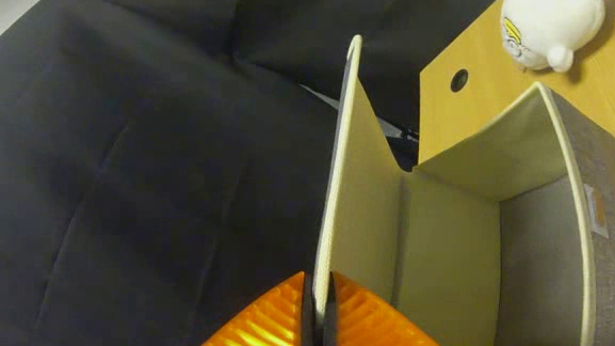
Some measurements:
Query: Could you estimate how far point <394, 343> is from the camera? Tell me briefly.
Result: It's roughly 9.3 centimeters from the lens.
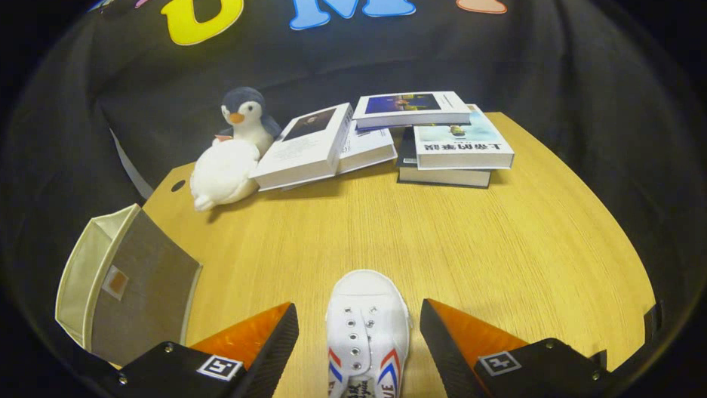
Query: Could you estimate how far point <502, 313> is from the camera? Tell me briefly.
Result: It's roughly 22.2 centimeters from the lens.
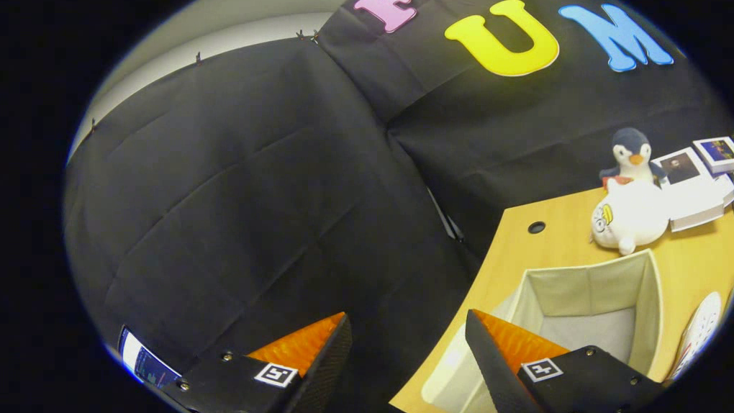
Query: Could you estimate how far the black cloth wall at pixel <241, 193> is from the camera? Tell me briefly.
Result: It's roughly 63.5 centimeters from the lens.
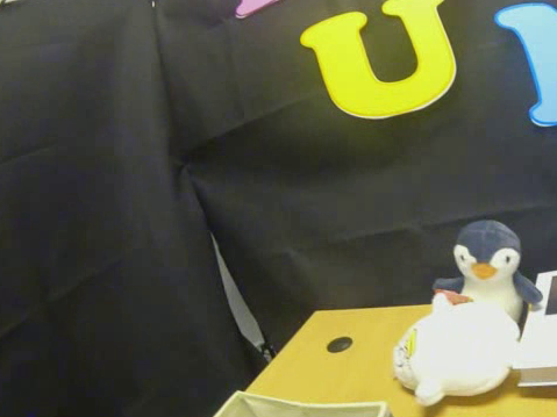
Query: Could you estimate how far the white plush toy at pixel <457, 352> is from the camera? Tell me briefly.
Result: It's roughly 40.7 centimeters from the lens.
